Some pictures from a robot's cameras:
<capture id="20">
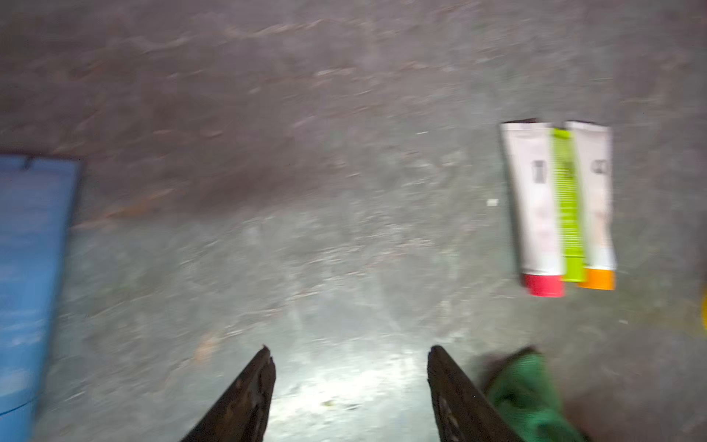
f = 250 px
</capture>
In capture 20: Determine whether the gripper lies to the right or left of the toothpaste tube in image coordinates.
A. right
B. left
B. left
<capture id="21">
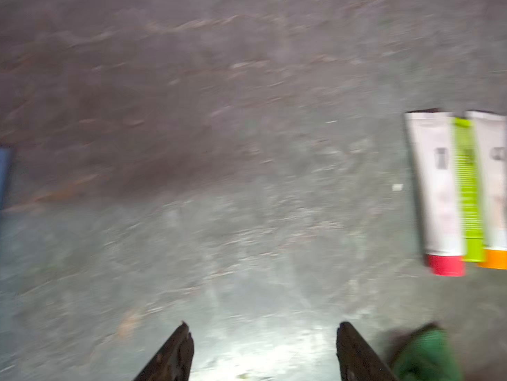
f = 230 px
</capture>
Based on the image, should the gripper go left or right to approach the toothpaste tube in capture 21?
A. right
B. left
A. right
